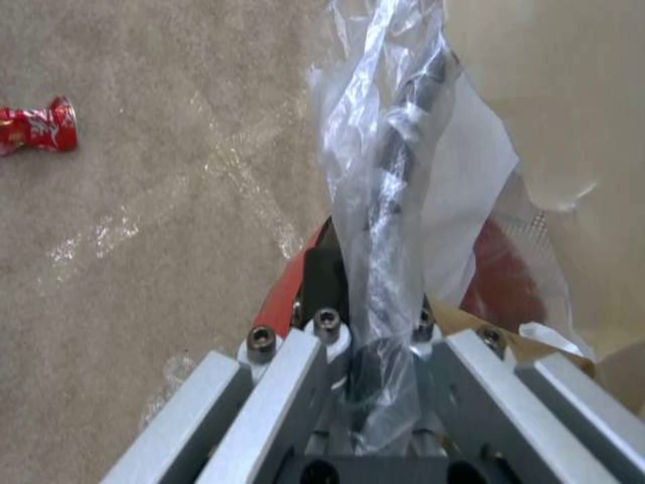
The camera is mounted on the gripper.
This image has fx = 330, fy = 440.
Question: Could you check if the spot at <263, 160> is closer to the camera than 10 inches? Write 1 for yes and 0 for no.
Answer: 0

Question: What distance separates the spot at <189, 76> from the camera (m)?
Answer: 0.593 metres

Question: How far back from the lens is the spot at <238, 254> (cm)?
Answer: 49.8 centimetres

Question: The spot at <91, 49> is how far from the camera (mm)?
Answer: 553 millimetres

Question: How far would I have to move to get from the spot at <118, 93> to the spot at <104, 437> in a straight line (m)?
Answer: 0.398 metres

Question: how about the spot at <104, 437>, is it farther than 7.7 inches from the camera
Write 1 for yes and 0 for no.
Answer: 1

